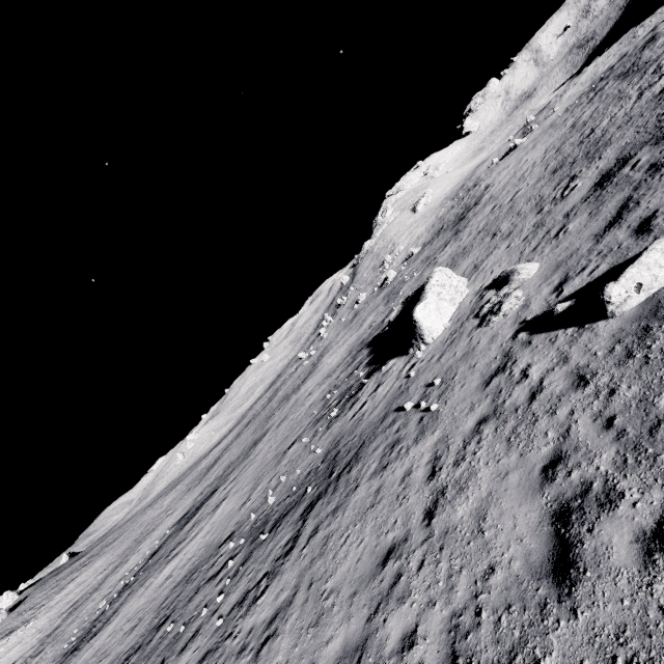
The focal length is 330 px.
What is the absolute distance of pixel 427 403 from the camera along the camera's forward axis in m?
11.9

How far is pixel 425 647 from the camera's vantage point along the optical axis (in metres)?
5.42

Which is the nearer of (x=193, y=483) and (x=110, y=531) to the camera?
(x=193, y=483)

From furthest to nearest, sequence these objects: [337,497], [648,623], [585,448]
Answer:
1. [337,497]
2. [585,448]
3. [648,623]

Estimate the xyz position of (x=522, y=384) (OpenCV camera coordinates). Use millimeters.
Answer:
(4977, 1370, 8680)

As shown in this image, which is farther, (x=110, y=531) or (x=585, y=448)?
(x=110, y=531)

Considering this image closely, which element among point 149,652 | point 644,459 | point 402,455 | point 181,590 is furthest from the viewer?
point 181,590

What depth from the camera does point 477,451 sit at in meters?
8.02

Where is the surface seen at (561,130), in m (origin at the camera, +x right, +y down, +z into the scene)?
(23.60, -20.72, 34.09)

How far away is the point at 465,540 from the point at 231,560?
12111 millimetres

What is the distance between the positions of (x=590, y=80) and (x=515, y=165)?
81.2 ft

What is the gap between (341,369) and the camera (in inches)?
1192

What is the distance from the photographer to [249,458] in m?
30.7

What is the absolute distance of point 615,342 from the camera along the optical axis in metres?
7.32

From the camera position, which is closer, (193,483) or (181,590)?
(181,590)

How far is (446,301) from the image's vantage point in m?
17.7

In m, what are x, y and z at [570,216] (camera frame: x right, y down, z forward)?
(11.13, -5.41, 15.52)

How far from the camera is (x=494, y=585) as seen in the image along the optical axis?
5.35 meters

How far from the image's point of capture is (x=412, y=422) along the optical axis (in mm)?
11672

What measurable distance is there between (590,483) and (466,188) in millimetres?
71329

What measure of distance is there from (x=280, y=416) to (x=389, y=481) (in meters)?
27.1

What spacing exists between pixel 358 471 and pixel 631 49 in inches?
2325

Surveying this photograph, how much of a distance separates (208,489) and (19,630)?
3391cm
